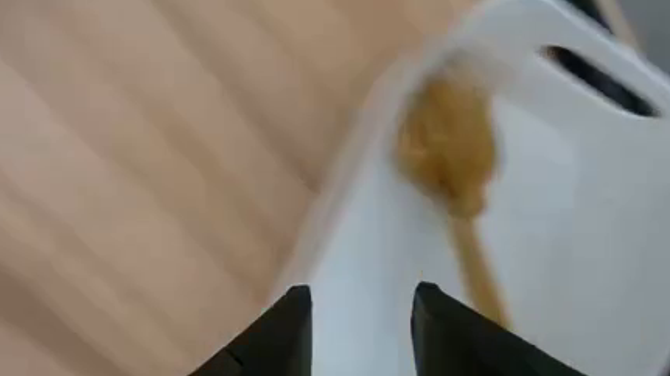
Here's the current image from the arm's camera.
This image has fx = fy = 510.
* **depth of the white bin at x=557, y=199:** 25.6cm
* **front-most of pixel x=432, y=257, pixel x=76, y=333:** pixel x=76, y=333
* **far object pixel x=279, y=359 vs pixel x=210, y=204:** pixel x=210, y=204
